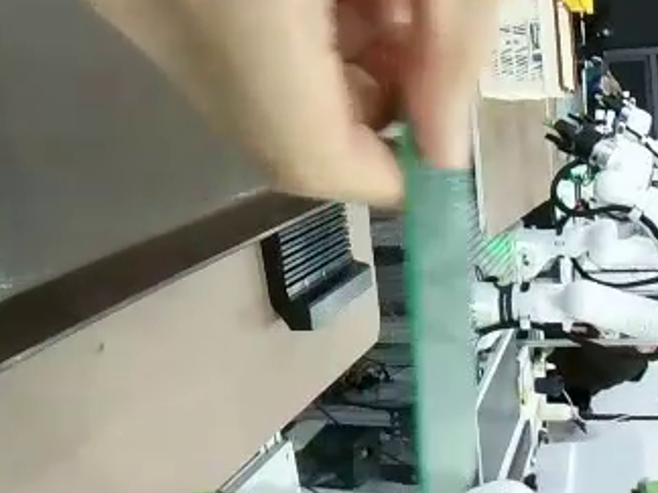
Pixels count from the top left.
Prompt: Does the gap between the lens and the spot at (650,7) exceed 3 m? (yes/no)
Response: Yes

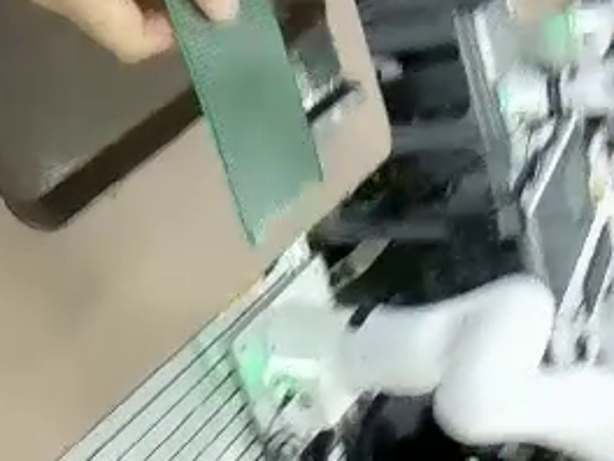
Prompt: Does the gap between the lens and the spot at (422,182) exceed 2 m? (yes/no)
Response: Yes

